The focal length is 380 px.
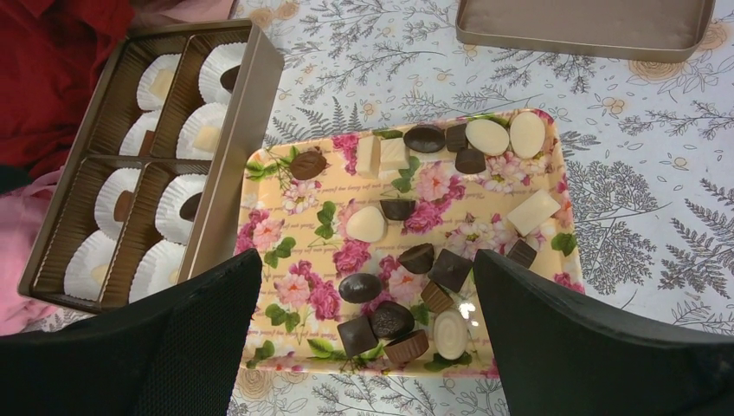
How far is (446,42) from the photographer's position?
0.377 m

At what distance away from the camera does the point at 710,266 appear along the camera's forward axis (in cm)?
26.1

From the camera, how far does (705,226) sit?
269mm

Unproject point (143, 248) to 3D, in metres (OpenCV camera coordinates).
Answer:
(-0.238, 0.038, 0.388)

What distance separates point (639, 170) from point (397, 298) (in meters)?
0.217

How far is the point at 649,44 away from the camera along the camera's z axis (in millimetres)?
314

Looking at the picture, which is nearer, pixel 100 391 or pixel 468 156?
pixel 100 391

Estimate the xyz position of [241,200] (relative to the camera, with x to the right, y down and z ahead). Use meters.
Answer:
(-0.133, -0.012, 0.383)

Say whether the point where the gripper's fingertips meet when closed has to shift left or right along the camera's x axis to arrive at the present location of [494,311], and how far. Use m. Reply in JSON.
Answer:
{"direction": "right", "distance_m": 0.043}

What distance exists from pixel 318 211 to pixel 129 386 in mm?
293

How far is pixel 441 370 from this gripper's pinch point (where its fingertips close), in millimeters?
174

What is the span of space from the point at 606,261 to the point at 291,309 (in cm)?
26.3

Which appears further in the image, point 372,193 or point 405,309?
point 372,193

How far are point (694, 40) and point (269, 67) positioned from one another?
0.390m

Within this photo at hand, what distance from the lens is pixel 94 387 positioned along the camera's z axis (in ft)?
0.198

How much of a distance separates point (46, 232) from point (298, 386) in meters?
0.316

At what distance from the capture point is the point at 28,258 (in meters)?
0.378

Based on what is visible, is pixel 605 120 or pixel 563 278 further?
pixel 605 120

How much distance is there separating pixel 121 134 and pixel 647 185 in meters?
0.550

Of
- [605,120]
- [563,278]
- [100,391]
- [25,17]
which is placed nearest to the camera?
[100,391]

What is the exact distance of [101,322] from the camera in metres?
0.076

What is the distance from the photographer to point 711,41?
11.95 inches

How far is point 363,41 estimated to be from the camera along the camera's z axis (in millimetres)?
409

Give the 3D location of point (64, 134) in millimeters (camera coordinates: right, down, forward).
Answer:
(-401, -101, 484)

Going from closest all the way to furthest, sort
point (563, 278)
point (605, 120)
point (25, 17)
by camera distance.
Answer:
1. point (563, 278)
2. point (605, 120)
3. point (25, 17)

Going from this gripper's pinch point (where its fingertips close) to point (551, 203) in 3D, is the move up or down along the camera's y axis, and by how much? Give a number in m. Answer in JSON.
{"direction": "up", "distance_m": 0.025}

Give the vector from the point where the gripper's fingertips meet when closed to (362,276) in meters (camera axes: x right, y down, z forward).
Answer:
(-0.006, 0.035, 0.159)
